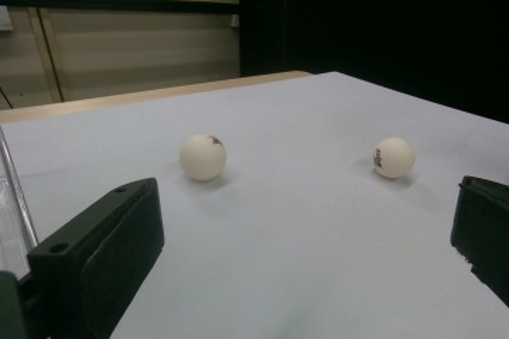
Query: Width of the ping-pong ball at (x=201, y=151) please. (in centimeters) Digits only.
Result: 3.7
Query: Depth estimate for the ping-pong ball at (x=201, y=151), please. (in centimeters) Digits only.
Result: 24.9
